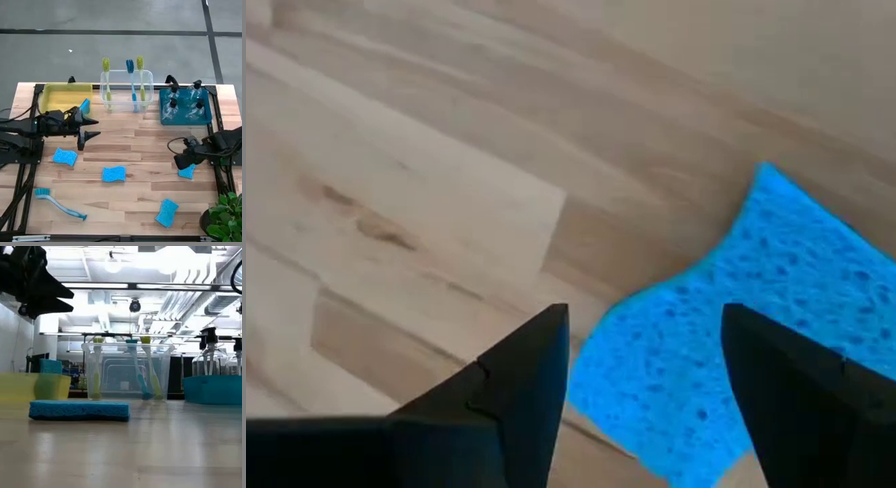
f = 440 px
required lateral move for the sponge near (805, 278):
right
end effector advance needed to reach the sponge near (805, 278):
0.023 m
